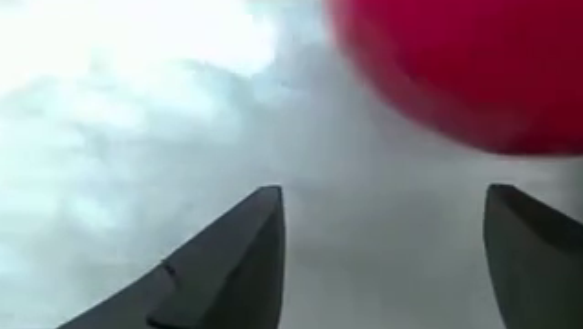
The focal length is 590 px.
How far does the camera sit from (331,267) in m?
0.13

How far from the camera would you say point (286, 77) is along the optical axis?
0.13 metres

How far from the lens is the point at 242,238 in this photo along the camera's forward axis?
0.08m

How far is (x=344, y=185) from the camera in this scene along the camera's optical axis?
0.13m

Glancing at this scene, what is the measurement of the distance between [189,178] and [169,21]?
1.39 inches

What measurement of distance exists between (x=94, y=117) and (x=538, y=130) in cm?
9.9

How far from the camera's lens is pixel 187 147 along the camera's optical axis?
0.14 m

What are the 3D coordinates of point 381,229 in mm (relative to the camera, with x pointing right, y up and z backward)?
(20, -14, -132)

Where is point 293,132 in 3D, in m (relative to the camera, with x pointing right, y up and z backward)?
(0.001, 0.007, -0.132)

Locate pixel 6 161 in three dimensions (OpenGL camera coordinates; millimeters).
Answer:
(-65, 1, -140)

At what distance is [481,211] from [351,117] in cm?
3.5

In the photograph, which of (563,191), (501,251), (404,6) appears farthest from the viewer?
(563,191)

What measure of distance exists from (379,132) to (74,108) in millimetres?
69

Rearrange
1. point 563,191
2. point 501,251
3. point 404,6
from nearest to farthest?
point 404,6
point 501,251
point 563,191

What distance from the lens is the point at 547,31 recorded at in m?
0.06

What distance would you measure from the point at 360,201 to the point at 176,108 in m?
0.05

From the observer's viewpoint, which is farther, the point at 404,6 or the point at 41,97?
the point at 41,97

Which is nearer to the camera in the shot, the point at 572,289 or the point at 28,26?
the point at 572,289

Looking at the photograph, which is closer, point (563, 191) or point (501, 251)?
point (501, 251)

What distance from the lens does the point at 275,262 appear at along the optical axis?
0.309ft

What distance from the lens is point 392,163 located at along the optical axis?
0.428ft

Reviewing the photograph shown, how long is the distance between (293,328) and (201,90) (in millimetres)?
57

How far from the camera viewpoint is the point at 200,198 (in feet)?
0.45
